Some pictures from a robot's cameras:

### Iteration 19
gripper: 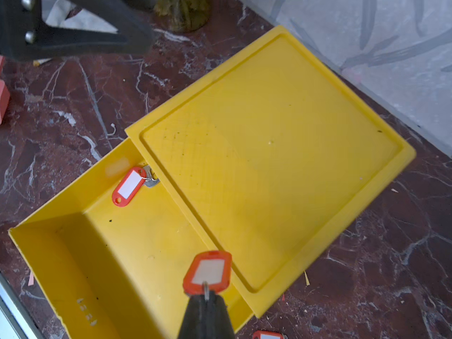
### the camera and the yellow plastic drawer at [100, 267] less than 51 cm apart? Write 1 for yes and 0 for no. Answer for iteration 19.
1


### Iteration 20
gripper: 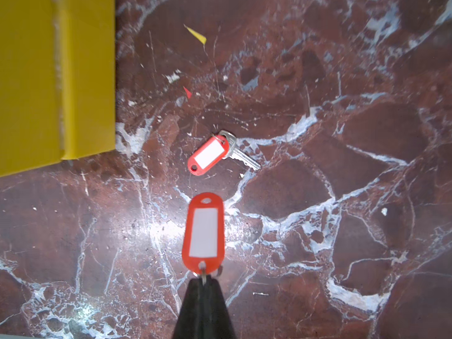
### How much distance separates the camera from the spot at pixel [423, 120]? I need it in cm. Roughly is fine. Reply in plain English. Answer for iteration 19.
The camera is 54 cm from the spot at pixel [423, 120].

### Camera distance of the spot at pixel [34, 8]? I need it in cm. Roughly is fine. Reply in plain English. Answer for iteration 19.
Maybe 11 cm.

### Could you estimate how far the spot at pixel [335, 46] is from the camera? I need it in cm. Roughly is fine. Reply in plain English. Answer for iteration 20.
About 20 cm.

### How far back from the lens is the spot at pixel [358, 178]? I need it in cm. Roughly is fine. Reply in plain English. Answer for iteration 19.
Estimated at 23 cm.

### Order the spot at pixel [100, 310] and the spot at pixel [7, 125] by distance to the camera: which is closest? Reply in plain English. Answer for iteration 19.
The spot at pixel [100, 310] is closest.

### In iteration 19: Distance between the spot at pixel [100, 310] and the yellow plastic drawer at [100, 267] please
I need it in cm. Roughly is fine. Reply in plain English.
About 4 cm.

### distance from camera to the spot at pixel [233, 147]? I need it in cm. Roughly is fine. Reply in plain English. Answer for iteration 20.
It's about 22 cm away.

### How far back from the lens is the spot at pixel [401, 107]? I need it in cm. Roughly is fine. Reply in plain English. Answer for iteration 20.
Looks like 21 cm.

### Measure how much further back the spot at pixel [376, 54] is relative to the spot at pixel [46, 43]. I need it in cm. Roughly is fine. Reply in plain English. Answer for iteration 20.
The spot at pixel [376, 54] is farther by 9 cm.

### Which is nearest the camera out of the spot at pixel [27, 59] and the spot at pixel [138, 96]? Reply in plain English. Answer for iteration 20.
The spot at pixel [27, 59] is closer.

